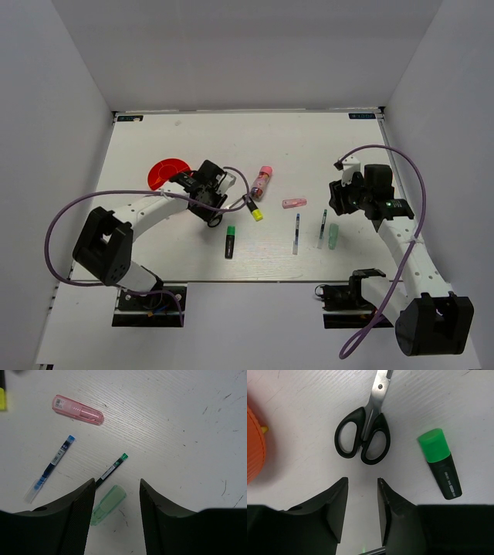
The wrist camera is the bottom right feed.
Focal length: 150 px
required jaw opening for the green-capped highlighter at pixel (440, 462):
2.7 cm
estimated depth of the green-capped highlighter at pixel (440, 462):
17.3 cm
